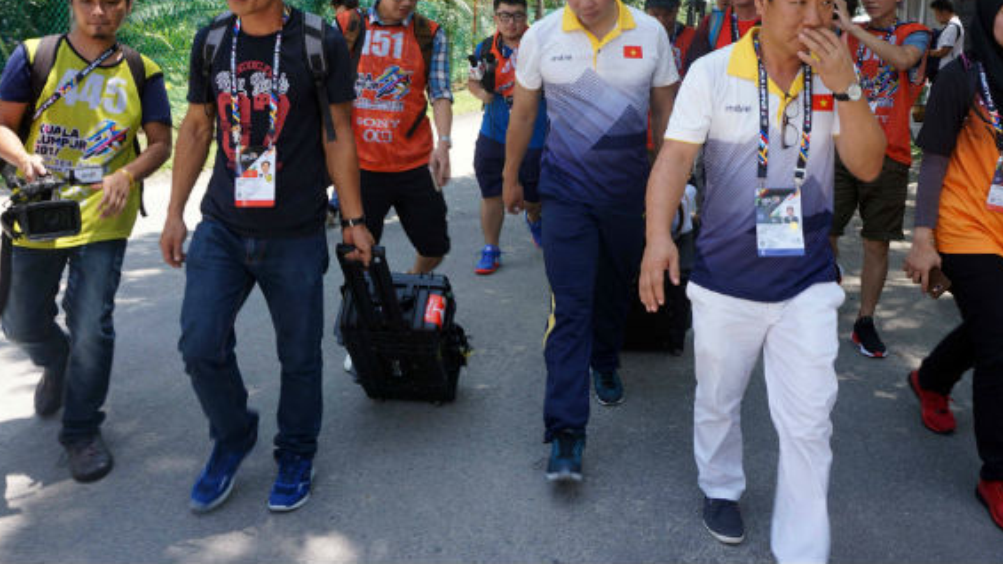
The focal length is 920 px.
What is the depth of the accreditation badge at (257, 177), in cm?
329.5
